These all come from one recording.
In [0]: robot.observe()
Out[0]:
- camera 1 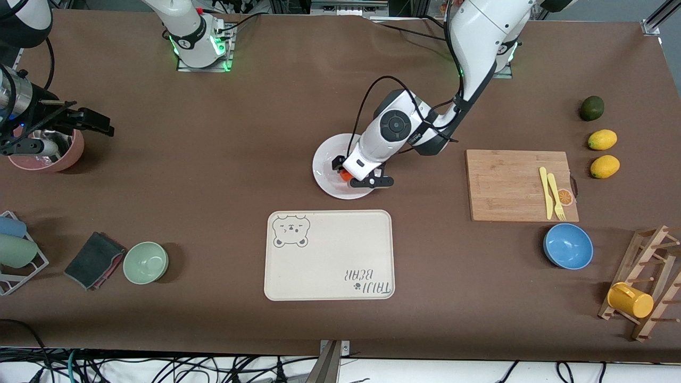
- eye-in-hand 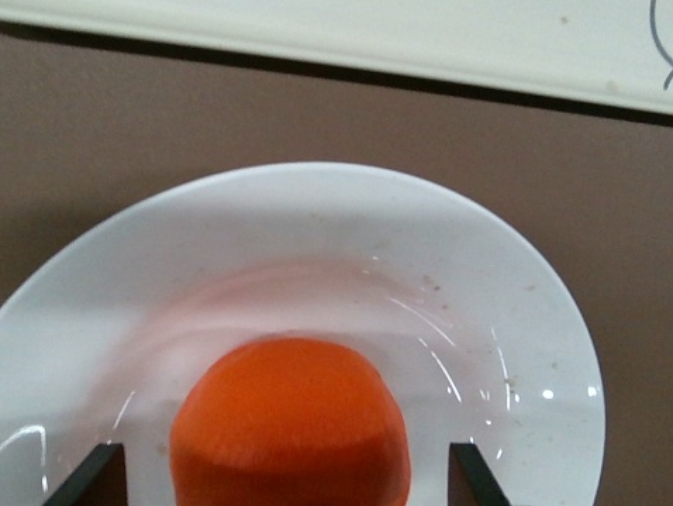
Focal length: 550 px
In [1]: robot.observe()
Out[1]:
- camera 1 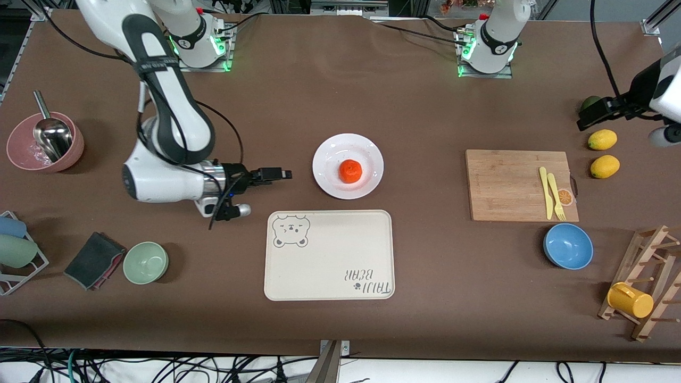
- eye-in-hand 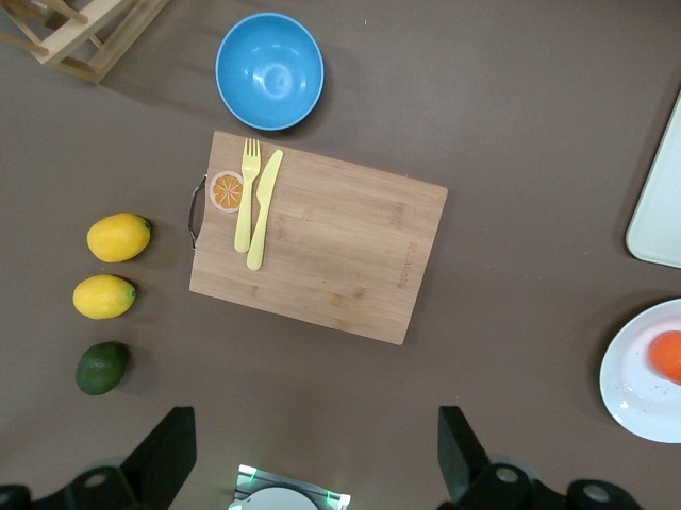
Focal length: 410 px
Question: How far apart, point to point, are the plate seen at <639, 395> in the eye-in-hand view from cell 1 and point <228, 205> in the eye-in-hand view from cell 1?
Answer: Straight line: 664 millimeters.

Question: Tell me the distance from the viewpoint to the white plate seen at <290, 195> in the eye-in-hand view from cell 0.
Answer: It's about 160 millimeters away.

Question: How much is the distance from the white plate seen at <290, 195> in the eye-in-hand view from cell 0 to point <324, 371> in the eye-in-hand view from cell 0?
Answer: 53 millimeters or so.

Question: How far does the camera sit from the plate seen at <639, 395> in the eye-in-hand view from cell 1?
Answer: The plate seen at <639, 395> in the eye-in-hand view from cell 1 sits about 609 millimeters away.

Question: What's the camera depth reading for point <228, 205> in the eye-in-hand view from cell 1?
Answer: Point <228, 205> in the eye-in-hand view from cell 1 sits about 580 millimeters away.

